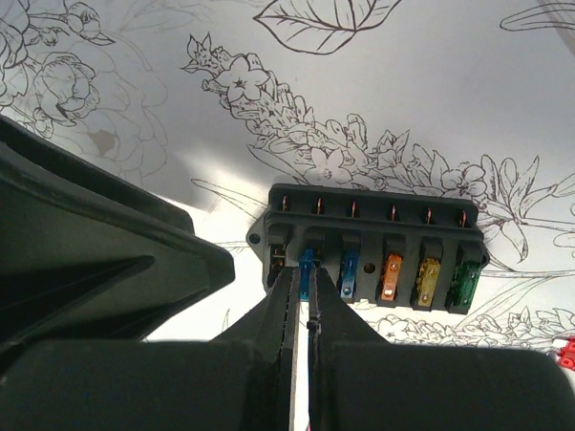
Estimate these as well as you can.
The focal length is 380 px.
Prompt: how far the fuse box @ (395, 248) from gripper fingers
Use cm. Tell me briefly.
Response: Something like 4.2 cm.

